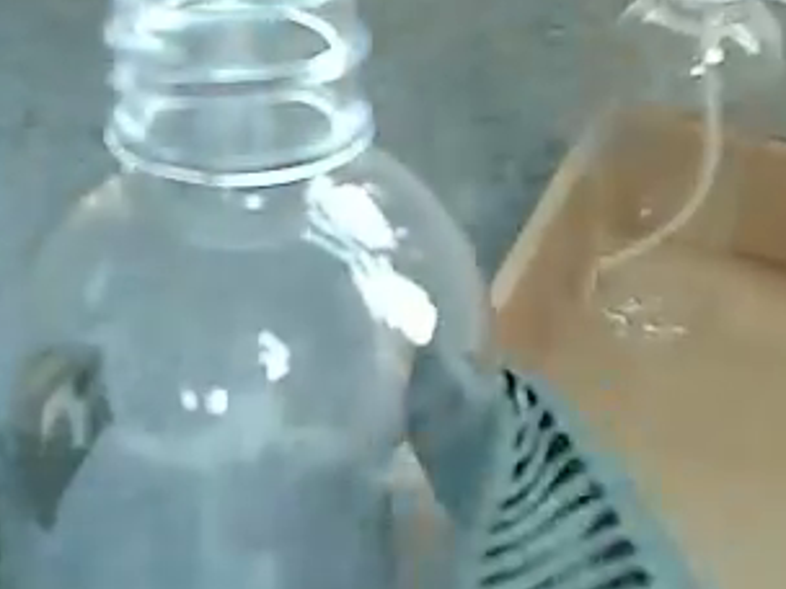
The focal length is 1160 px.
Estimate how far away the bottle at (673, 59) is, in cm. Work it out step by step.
Physical span ≈ 3.9 cm
Opposite edges: (610, 39), (773, 91)
Apparent span = √((773 − 610)² + (91 − 39)²) = 171 px
Distance from the camera = focal length × physical span ÷ apparent span = 1160 × 3.9 ÷ 171 = 26.5 cm
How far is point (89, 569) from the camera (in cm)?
9.2
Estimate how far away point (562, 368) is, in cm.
30.7
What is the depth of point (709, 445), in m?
0.286
